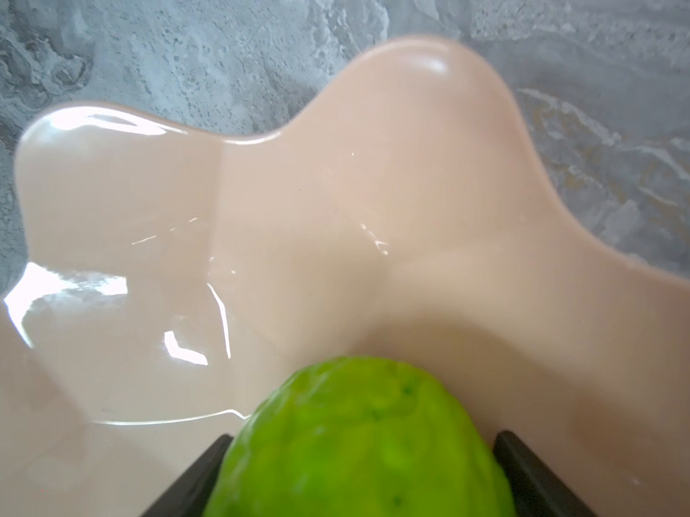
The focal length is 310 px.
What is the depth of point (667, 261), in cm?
11.0
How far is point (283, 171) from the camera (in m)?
0.09
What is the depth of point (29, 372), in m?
0.10
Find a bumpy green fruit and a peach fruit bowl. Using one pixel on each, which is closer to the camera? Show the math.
Bumpy green fruit: at (363, 462), depth ≈ 6.3 cm
Peach fruit bowl: at (274, 217), depth ≈ 9.9 cm
Compare the depths: 6.3 < 9.9
Answer: bumpy green fruit
